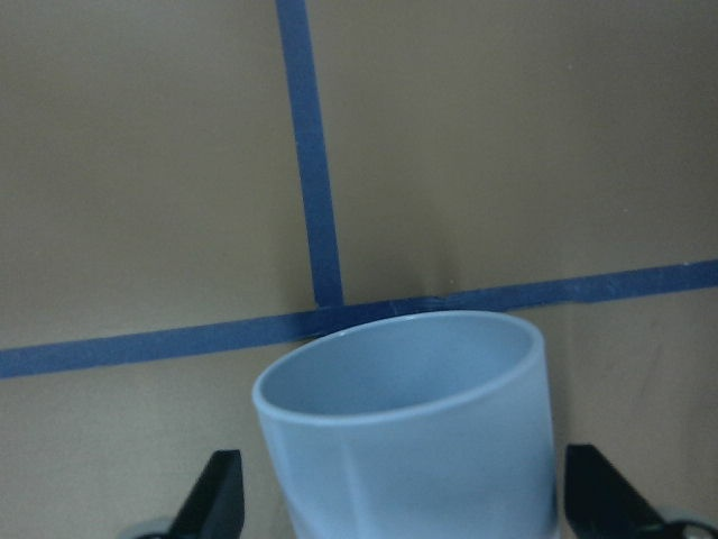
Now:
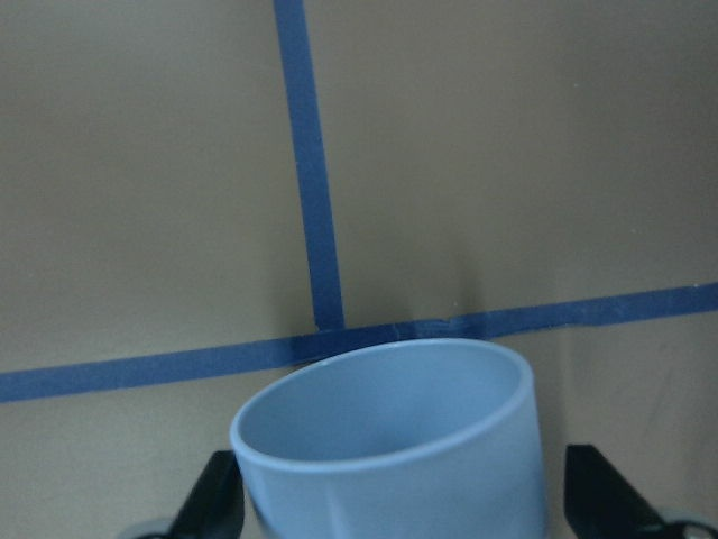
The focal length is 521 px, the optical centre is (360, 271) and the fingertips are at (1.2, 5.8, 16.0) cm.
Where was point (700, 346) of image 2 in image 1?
[689, 322]
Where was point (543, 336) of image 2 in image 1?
[536, 312]
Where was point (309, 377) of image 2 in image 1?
[325, 347]
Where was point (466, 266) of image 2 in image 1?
[461, 247]
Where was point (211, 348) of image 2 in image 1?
[214, 324]
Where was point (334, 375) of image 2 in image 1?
[350, 345]
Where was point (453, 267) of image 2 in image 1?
[450, 248]
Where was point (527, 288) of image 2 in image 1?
[521, 266]
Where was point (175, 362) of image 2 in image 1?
[179, 337]
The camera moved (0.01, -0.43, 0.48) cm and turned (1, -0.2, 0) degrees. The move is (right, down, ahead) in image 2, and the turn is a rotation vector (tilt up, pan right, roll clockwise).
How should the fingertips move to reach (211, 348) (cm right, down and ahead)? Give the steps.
Match in image 1: (214, 324)
Lens distortion: small
Corrected for the turn = (214, 324) rotated by (-1, 0.2, 0) degrees = (216, 333)
Shift in y = 333 - 348 = -15 px
Pixels from centre = 333 - 271 = 62 px
Depth = (focal length * move down - pixels from centre * move ahead) / shift = (521 * (-0.43) - 62 * 0.48) / (-15) = (-224.03 - 29.76) / (-15) = -253.79 / (-15) = 16.9 cm
Right of the camera = (x - centre x) * depth / focal length = (211 - 360) * 16.9 / 521 = -4.8 cm
Down from the camera = (y - centre y) * depth / focal length = (348 - 271) * 16.9 / 521 = 2.5 cm
Offset = (right, down, depth) - fingertips = (-4.8, 2.5, 16.9) - (1.2, 5.8, 16.0) = (-6.0, -3.3, 0.9) cm
If I closed now, would that point be between the fingertips? no
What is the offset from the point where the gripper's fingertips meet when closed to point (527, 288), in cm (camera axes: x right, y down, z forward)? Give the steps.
Match in image 1: (521, 266)
Lens distortion: small
Corrected for the turn = (521, 266) rotated by (-1, 0.2, 0) degrees = (523, 275)
Shift in y = 275 - 288 = -13 px
Pixels from centre = 275 - 271 = 4 px
Depth = (focal length * move down - pixels from centre * move ahead) / shift = (521 * (-0.43) - 4 * 0.48) / (-13) = (-224.03 - 1.92) / (-13) = -225.95 / (-13) = 17.4 cm
Right of the camera = (x - centre x) * depth / focal length = (527 - 360) * 17.4 / 521 = 5.6 cm
Down from the camera = (y - centre y) * depth / focal length = (288 - 271) * 17.4 / 521 = 0.6 cm
Offset = (right, down, depth) - fingertips = (5.6, 0.6, 17.4) - (1.2, 5.8, 16.0) = (4.4, -5.2, 1.4) cm
If I closed now, would that point be between the fingertips? no
